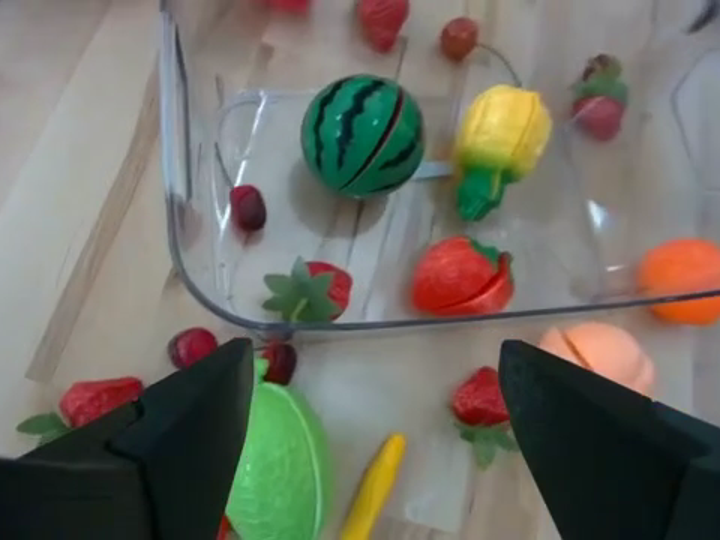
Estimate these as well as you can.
Question: I want to add a text label beside the red fruit at [92, 398] on its side away from the gripper. Should it go to the right or left of the red fruit at [92, 398]?
Answer: left

Question: From which side of the photo should a sideways-moving cover start so that the red fruit at [92, 398] stays visible longer than the striped watermelon, left or right?
Answer: right

Question: With y measured upward from the image's bottom edge, which of the lime green fruit at [278, 504] or the striped watermelon comes first when sorting by y ascending?
Answer: the lime green fruit

